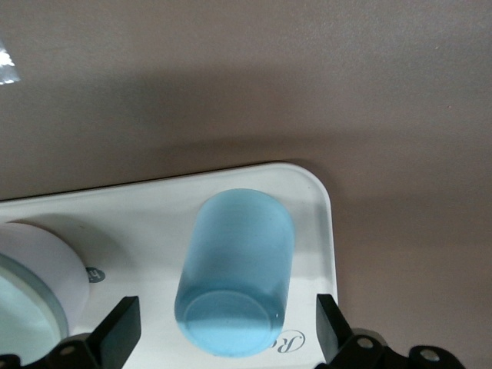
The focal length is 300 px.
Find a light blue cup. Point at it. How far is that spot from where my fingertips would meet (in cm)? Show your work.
Where the fingertips would meet: pixel (229, 300), depth ≈ 16.4 cm
Light blue cup: pixel (231, 297), depth ≈ 13.6 cm
Forward = object depth - fingertip depth = 13.6 - 16.4 = -2.8 cm
Right of the fingertips ≈ 0.3 cm
Down from the fingertips ≈ -1.2 cm
Total distance = √(forward² + right² + down²) = √((-2.8)² + 0.3² + (-1.2)²) = 3.1 cm
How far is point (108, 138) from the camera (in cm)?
20.6
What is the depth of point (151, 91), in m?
0.192
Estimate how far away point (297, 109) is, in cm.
19.0
